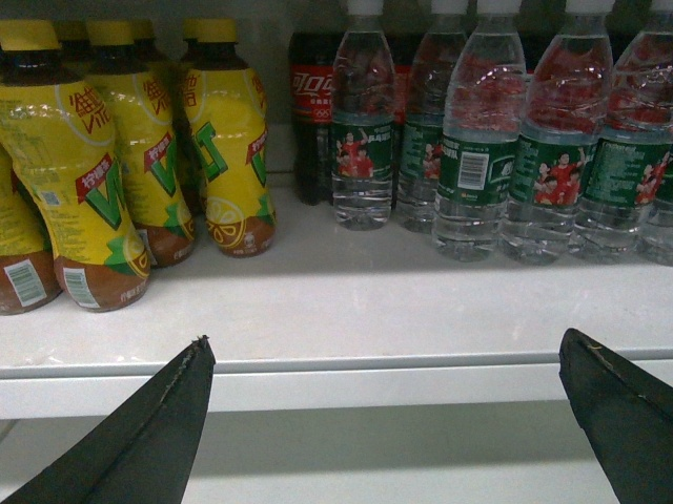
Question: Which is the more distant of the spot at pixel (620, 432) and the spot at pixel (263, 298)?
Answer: the spot at pixel (263, 298)

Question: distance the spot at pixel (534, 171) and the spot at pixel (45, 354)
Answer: 15.8 inches

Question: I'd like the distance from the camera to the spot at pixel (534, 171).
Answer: 14.1 inches

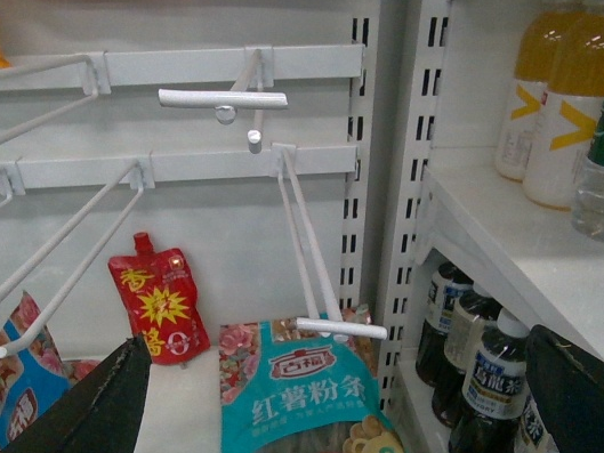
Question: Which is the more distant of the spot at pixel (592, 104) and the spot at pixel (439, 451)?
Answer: the spot at pixel (439, 451)

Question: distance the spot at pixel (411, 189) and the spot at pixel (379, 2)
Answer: 8.2 inches

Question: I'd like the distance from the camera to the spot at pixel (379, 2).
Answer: 18.4 inches

